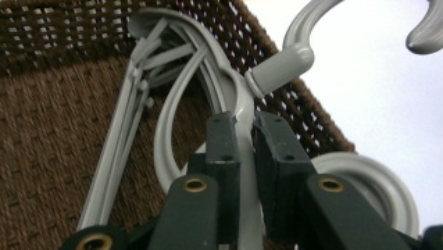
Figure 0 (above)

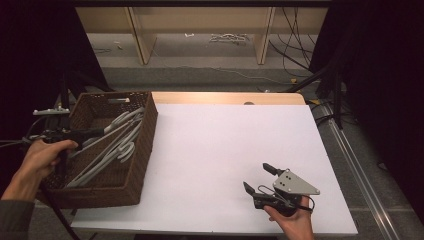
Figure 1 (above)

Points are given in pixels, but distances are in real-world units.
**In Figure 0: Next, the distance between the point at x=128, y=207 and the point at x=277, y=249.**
12.6 centimeters

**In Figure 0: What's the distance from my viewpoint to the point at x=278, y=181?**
7.8 centimeters

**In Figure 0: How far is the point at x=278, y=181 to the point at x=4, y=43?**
27.7 centimeters

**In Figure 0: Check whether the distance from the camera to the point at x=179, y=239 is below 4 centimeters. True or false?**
false

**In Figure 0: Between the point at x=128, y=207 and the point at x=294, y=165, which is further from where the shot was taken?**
the point at x=128, y=207

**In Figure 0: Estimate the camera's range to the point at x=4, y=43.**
25.2 centimeters

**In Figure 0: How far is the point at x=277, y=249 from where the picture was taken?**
25.3 centimeters

